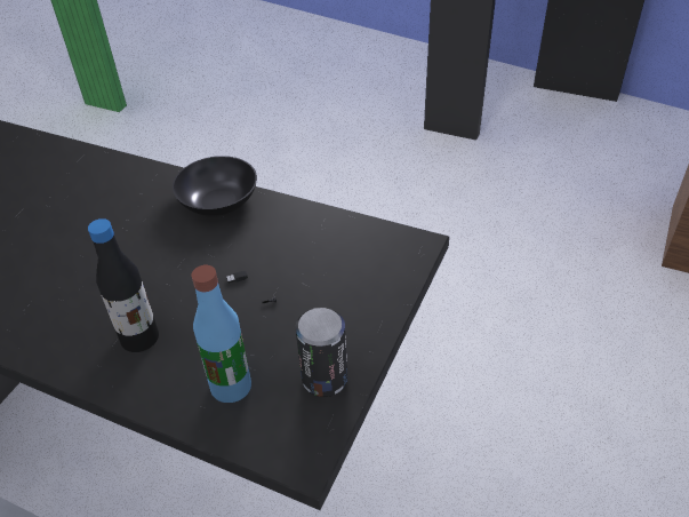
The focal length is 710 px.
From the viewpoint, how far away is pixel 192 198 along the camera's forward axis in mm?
1320

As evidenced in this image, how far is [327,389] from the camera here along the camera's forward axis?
99.1 cm

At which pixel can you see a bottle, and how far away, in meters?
(122, 291), 0.984 meters

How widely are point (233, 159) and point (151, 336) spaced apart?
0.42 meters

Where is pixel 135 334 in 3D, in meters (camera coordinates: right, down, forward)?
(-0.311, 0.113, 1.047)

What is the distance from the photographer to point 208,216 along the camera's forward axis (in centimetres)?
129.5

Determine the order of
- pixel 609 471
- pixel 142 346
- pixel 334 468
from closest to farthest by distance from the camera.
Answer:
pixel 334 468, pixel 142 346, pixel 609 471

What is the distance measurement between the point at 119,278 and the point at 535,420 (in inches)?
54.76

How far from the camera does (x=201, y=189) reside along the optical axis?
1.34m

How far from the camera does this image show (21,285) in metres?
1.19

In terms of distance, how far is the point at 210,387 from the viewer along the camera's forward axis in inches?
39.26

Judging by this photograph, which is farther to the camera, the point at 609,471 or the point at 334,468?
the point at 609,471

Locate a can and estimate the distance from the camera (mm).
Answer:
(322, 351), 932 mm

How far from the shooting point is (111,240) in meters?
0.94

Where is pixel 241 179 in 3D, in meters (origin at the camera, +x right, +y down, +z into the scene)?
(-0.195, -0.150, 1.341)

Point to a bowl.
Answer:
[215,184]

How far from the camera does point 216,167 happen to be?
1353 millimetres

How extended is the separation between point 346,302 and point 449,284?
1.29 m

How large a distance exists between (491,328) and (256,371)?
133.2cm
